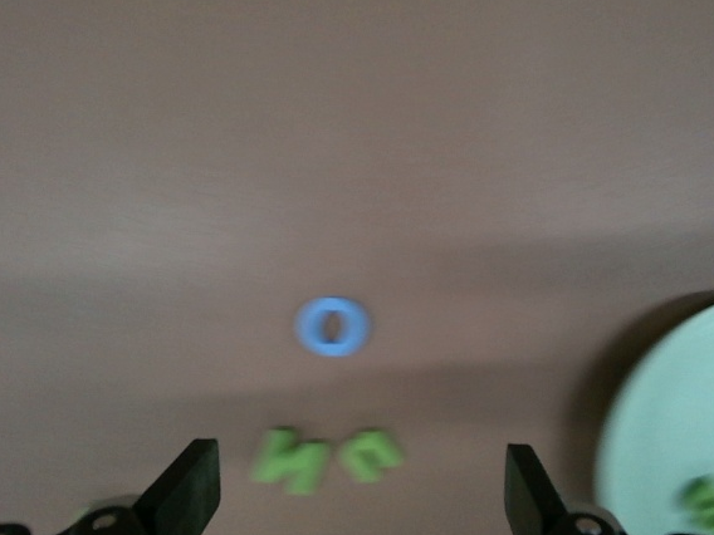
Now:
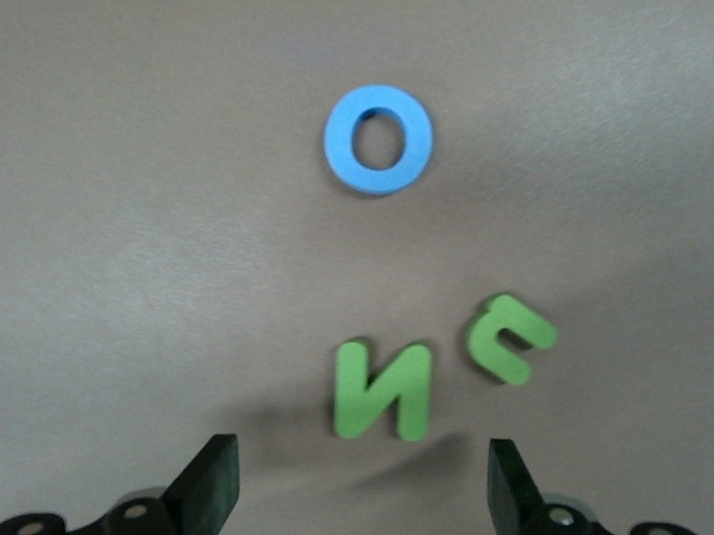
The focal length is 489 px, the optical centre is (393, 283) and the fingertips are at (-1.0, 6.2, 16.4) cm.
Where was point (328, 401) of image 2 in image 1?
[261, 456]
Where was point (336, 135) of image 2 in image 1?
[304, 317]
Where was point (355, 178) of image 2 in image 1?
[308, 343]
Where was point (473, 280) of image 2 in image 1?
[364, 415]
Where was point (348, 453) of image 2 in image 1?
[265, 492]
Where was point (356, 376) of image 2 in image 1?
[281, 447]
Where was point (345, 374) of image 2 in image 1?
[274, 445]
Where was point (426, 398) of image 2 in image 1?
[320, 474]
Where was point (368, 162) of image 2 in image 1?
[321, 337]
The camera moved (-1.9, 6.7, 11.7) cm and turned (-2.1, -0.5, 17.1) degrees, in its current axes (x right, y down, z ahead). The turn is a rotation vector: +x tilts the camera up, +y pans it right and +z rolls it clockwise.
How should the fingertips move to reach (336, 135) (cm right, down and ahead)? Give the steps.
Same point in image 1: (304, 317)
Lens distortion: small
Corrected for the turn = (304, 317) rotated by (2.1, 0.5, -17.1) degrees = (320, 323)
Shift in y = 323 - 135 = 188 px
Pixels from centre = 323 - 283 = 40 px
Depth = (focal length * move down - pixels from centre * move ahead) / shift = (489 * 6.7 - 40 * 11.7) / 188 = (3276.3 - 468) / 188 = 2808.3 / 188 = 14.9 cm
Right of the camera = (x - centre x) * depth / focal length = (336 - 393) * 14.9 / 489 = -1.7 cm
Down from the camera = (y - centre y) * depth / focal length = (135 - 283) * 14.9 / 489 = -4.5 cm
Offset = (right, down, depth) - fingertips = (-1.7, -4.5, 14.9) - (-1.0, 6.2, 16.4) = (-0.7, -10.7, -1.5) cm
Is that point where the fingertips would close? no
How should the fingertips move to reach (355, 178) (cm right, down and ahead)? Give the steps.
Same point in image 1: (308, 343)
Lens distortion: small
Corrected for the turn = (308, 343) rotated by (2.1, 0.5, -17.1) degrees = (331, 347)
Shift in y = 347 - 178 = 169 px
Pixels from centre = 347 - 283 = 64 px
Depth = (focal length * move down - pixels from centre * move ahead) / shift = (489 * 6.7 - 64 * 11.7) / 169 = (3276.3 - 748.8) / 169 = 2527.5 / 169 = 15.0 cm
Right of the camera = (x - centre x) * depth / focal length = (355 - 393) * 15.0 / 489 = -1.2 cm
Down from the camera = (y - centre y) * depth / focal length = (178 - 283) * 15.0 / 489 = -3.2 cm
Offset = (right, down, depth) - fingertips = (-1.2, -3.2, 15.0) - (-1.0, 6.2, 16.4) = (-0.2, -9.4, -1.4) cm
Is that point where the fingertips would close? no
